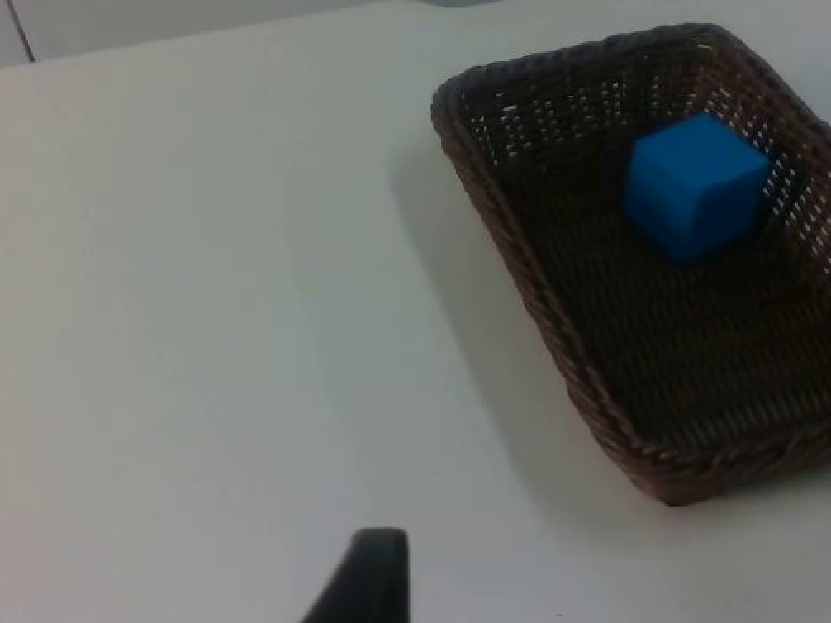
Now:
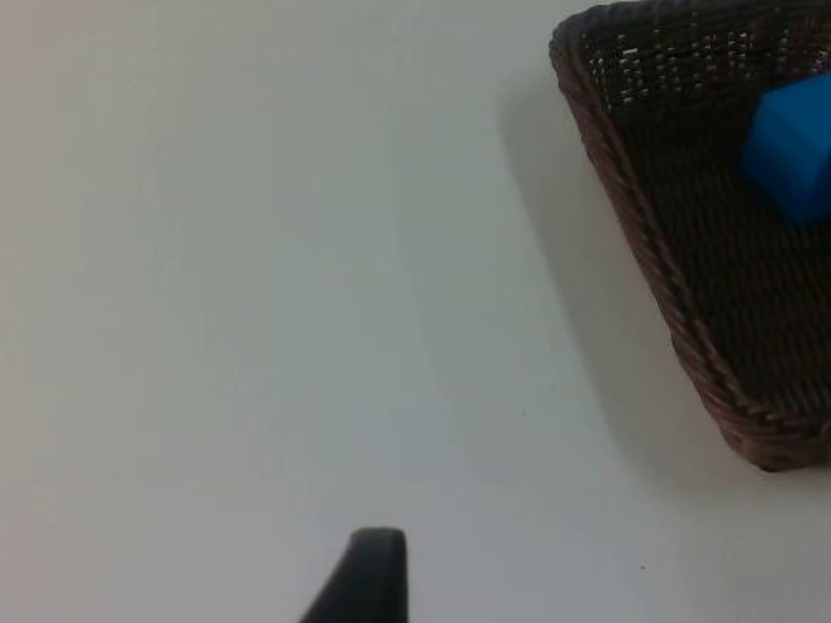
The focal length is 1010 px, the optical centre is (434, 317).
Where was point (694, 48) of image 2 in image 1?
[571, 100]
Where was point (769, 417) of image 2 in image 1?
[662, 456]
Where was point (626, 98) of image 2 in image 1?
[511, 152]
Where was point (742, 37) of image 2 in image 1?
[615, 86]
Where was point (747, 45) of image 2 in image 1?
[620, 94]
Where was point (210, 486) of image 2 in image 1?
[119, 580]
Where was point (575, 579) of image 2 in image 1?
out of view
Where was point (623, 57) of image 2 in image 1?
[504, 113]
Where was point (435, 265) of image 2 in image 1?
[336, 331]
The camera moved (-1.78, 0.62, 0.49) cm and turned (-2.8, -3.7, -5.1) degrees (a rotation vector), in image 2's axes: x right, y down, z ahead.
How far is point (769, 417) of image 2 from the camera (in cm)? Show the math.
Same point in image 1: (662, 456)
Lens distortion: small
Corrected for the turn = (662, 456) rotated by (2.8, 3.7, 5.1) degrees = (719, 431)
Disparity in x = 719 - 769 = -50 px
Pixels from centre = 719 - 434 = 285 px
Depth = (focal length * move right - pixels from centre * move ahead) / disparity = (1010 * (-1.78) - 285 * 0.49) / (-50) = (-1797.8 - 139.65) / (-50) = -1937.45 / (-50) = 38.7 cm
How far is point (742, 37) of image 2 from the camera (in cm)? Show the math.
Same point in image 1: (615, 86)
Lens distortion: small
Corrected for the turn = (615, 86) rotated by (2.8, 3.7, 5.1) degrees = (709, 50)
Disparity in x = 709 - 742 = -33 px
Pixels from centre = 709 - 434 = 275 px
Depth = (focal length * move right - pixels from centre * move ahead) / disparity = (1010 * (-1.78) - 275 * 0.49) / (-33) = (-1797.8 - 134.75) / (-33) = -1932.55 / (-33) = 58.6 cm
